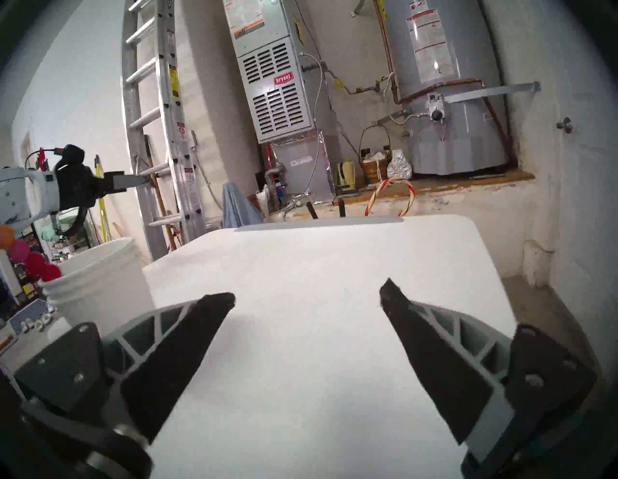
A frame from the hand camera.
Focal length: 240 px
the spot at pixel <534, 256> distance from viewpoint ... 42.1 inches.
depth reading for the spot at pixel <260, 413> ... 5.8 inches.
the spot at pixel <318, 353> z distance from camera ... 7.5 inches.
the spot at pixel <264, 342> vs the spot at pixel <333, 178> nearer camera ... The spot at pixel <264, 342>.
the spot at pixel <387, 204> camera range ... 51.6 inches.
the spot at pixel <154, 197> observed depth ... 55.7 inches.
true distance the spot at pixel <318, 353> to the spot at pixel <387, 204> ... 48.8 inches.
